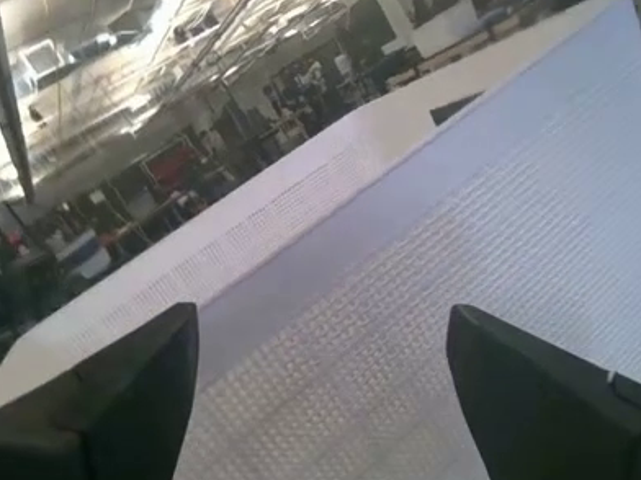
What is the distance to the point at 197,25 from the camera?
4763mm

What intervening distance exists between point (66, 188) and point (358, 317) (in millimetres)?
5029

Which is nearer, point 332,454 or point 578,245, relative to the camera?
point 332,454

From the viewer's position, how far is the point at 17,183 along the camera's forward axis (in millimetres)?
4526

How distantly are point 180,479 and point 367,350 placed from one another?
0.275ft

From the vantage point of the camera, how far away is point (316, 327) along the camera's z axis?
20.0 centimetres

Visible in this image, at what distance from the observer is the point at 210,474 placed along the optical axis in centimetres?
18.3

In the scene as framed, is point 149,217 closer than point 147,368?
No

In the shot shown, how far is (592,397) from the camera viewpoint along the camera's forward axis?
0.071m

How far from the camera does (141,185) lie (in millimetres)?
4775

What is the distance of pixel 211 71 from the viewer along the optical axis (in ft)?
15.811

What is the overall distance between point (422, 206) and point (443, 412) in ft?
0.292

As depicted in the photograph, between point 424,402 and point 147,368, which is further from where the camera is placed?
point 424,402

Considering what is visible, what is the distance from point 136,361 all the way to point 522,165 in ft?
0.704

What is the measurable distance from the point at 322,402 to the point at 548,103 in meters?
0.171

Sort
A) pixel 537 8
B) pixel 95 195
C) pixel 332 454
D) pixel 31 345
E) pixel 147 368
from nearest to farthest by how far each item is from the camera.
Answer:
pixel 147 368
pixel 332 454
pixel 31 345
pixel 537 8
pixel 95 195

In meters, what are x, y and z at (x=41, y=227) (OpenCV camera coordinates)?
(-2.530, -0.112, 4.567)

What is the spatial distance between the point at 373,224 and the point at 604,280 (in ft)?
0.456

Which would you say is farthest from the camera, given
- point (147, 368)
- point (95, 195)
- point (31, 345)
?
point (95, 195)

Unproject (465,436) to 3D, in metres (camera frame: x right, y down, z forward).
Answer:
(0.063, 0.087, 0.236)

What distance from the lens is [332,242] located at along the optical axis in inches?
7.91

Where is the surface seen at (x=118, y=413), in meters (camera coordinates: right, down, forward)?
(-0.025, 0.021, 0.062)

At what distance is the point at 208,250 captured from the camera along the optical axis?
18.53 inches
